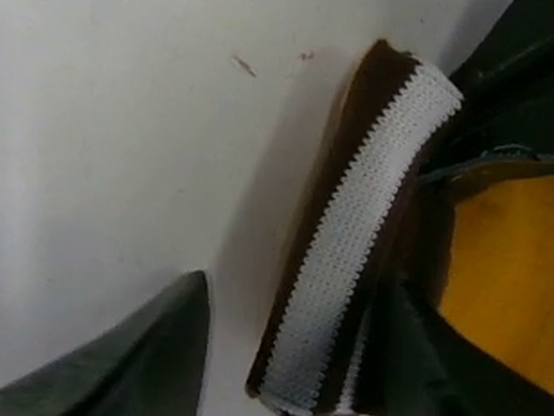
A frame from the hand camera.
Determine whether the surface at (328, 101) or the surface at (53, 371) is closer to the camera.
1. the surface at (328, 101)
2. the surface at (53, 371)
2.
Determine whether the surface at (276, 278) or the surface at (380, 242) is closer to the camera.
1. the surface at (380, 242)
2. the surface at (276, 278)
1.
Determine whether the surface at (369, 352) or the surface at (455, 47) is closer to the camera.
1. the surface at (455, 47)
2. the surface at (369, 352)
2.
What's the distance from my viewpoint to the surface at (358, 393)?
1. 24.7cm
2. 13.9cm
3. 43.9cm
2.
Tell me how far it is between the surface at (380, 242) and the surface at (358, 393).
3.0cm
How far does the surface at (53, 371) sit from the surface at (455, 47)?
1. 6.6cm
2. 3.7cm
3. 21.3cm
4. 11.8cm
4.
